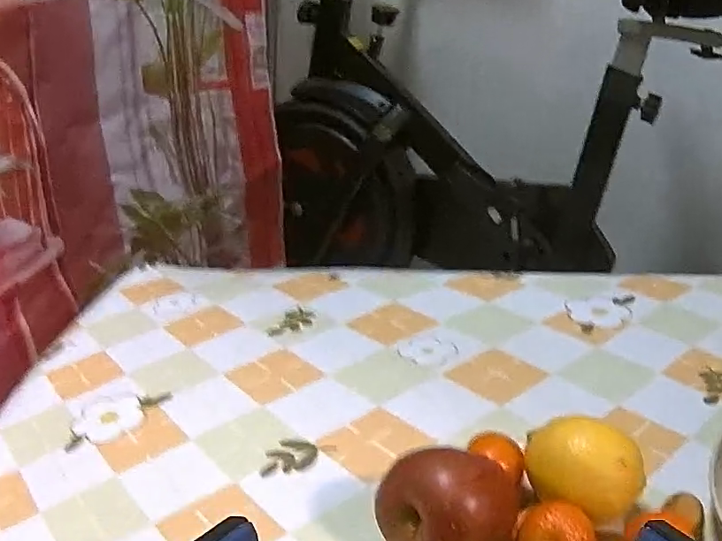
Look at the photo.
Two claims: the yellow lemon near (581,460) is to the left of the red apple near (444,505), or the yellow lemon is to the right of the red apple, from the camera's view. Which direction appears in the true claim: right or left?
right

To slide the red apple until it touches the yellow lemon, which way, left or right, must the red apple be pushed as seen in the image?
right

